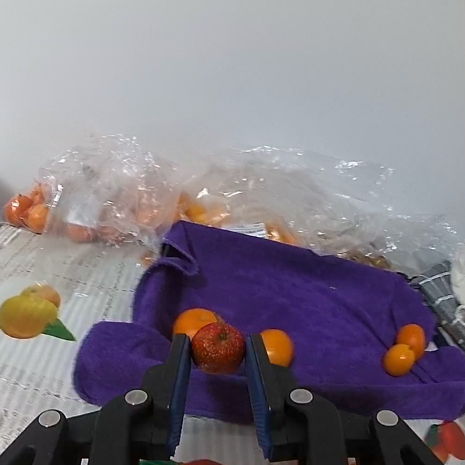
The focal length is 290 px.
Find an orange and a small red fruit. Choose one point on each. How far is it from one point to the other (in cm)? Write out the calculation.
Orange: at (398, 359), depth ~ 22.3 cm
Small red fruit: at (217, 344), depth ~ 11.3 cm
Gap across the image ~ 17.9 cm
Depth gap = 22.3 - 11.3 = 11.0 cm
Straight-line distance = sqrt(gap across the image**2 + depth gap**2) = sqrt(17.9**2 + 11.0**2) = 21.0 cm
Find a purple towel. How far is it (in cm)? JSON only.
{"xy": [341, 311], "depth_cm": 30.8}
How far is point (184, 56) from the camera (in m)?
0.314
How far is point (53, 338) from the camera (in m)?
0.190
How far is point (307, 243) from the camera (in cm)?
35.3
